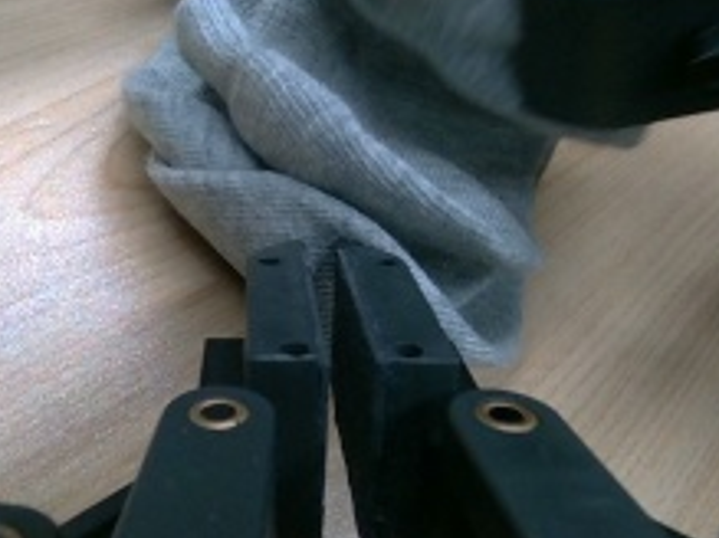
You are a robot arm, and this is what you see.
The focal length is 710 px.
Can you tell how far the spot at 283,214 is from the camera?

0.101 meters

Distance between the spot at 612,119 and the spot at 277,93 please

0.045 meters

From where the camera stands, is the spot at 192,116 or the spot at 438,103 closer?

The spot at 192,116

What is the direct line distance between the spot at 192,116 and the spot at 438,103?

0.045 meters

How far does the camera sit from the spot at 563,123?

0.102 meters

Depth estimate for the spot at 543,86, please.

0.101 meters

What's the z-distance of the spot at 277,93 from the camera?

0.098 meters

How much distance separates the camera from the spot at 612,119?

0.099 meters

